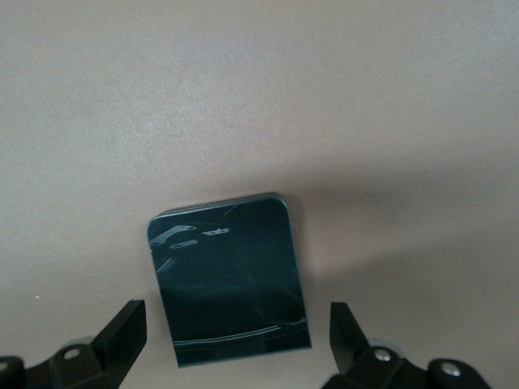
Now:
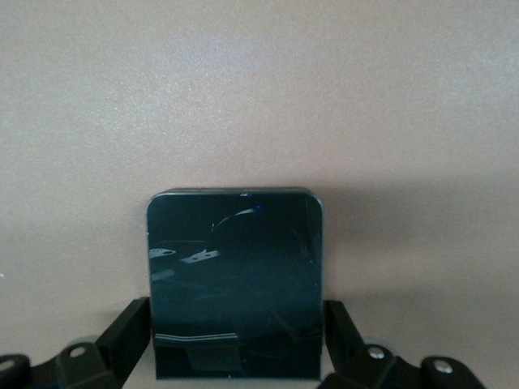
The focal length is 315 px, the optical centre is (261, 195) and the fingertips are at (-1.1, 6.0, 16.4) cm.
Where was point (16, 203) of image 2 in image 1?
[41, 236]
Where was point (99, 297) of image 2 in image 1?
[119, 305]
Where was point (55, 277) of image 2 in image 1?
[81, 293]
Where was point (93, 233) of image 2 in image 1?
[107, 253]
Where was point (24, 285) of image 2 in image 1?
[56, 302]
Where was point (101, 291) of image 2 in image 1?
[120, 299]
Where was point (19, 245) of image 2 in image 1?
[48, 270]
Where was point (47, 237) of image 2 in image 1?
[70, 261]
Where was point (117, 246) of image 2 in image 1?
[127, 261]
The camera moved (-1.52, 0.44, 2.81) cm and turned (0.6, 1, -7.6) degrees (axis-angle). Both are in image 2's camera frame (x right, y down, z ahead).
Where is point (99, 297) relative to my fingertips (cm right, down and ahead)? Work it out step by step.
Match in image 1: (119, 305)
Lens distortion: small
Corrected for the turn = (119, 305) rotated by (-0.6, -1, 7.6) degrees = (98, 289)
Shift in y = 289 - 297 = -8 px, too small to triangulate
Depth by eye: about 14.8 cm
Right of the camera = (x - centre x) * depth / focal length = (99 - 261) * 14.8 / 315 = -7.6 cm
Down from the camera = (y - centre y) * depth / focal length = (297 - 195) * 14.8 / 315 = 4.8 cm
From the fingertips = (right, down, depth) - fingertips = (-7.6, 4.8, 14.8) - (-1.1, 6.0, 16.4) = (-6.5, -1.2, -1.6) cm
If I closed now, would that point be between the fingertips? no
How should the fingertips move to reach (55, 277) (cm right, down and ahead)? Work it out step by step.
Match in image 1: (81, 293)
Lens distortion: small
Corrected for the turn = (81, 293) rotated by (-0.6, -1, 7.6) degrees = (61, 272)
Shift in x = 61 - 55 = 6 px, too small to triangulate
Depth by eye: about 14.7 cm
Right of the camera = (x - centre x) * depth / focal length = (55 - 261) * 14.7 / 315 = -9.6 cm
Down from the camera = (y - centre y) * depth / focal length = (277 - 195) * 14.7 / 315 = 3.8 cm
From the fingertips = (right, down, depth) - fingertips = (-9.6, 3.8, 14.7) - (-1.1, 6.0, 16.4) = (-8.5, -2.2, -1.7) cm
If I closed now, would that point be between the fingertips? no
